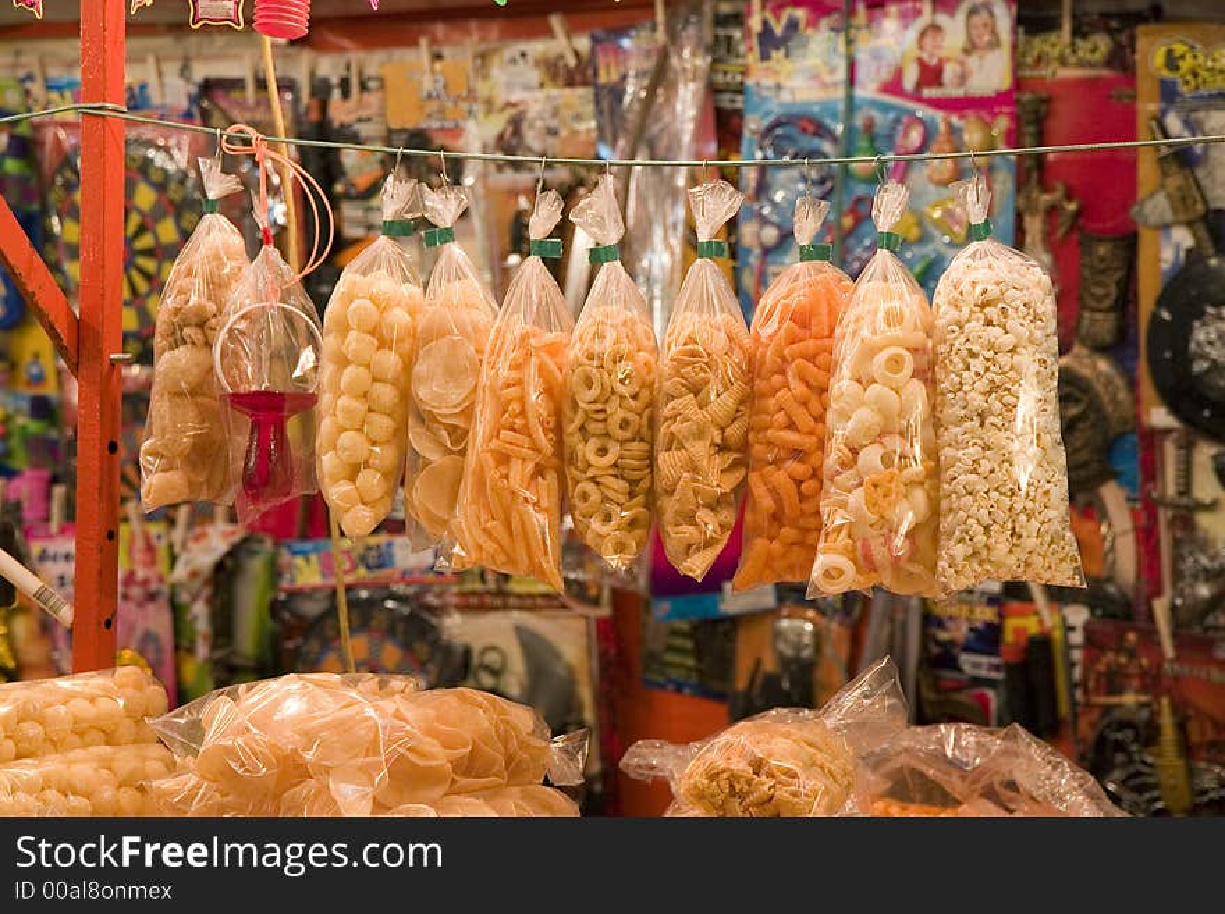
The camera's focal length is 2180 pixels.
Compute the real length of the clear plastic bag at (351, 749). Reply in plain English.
The longest side of the clear plastic bag at (351, 749) is approximately 0.30 metres.
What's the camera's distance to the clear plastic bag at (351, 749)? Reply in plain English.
The depth of the clear plastic bag at (351, 749) is 1.56 metres.
